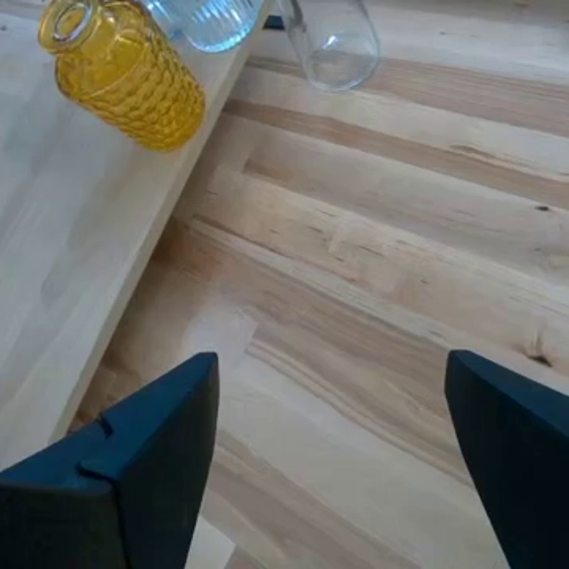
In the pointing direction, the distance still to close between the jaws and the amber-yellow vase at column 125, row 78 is 228 millimetres.
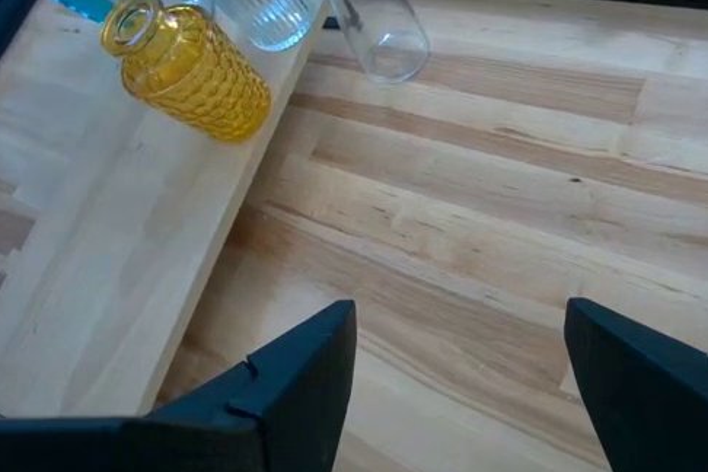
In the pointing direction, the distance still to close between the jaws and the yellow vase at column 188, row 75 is 215 millimetres.
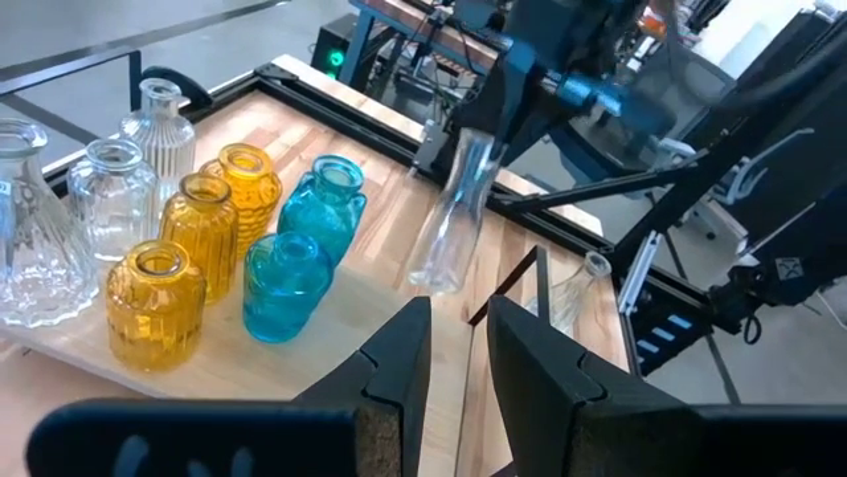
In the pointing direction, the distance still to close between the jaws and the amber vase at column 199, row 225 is 206 millimetres.
